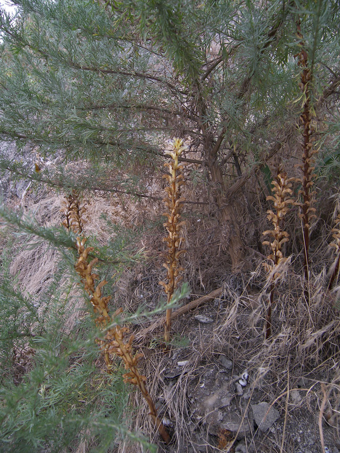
Estimate the tree trunk's real width, not how big it looks in the image. A rough figure will do.
36 millimetres
would the small stone at 264,415 be more than 34 millimetres across
yes
Given the tree trunk and the small stone at 264,415, return the one farther from the camera.
the tree trunk
What's the distance between the tree trunk at 224,209 and the small stone at 264,415? A rough figure will do.
463 millimetres
